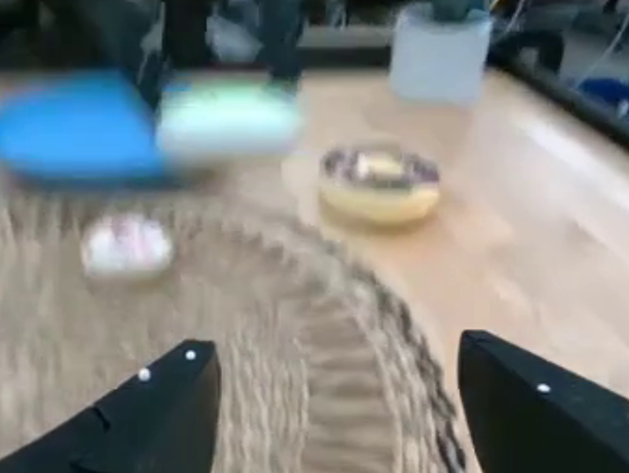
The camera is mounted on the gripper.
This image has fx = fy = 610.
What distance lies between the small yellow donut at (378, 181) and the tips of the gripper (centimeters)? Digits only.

29.4

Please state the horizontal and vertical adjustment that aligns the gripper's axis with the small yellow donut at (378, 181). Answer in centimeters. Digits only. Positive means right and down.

[4.7, 3.6]

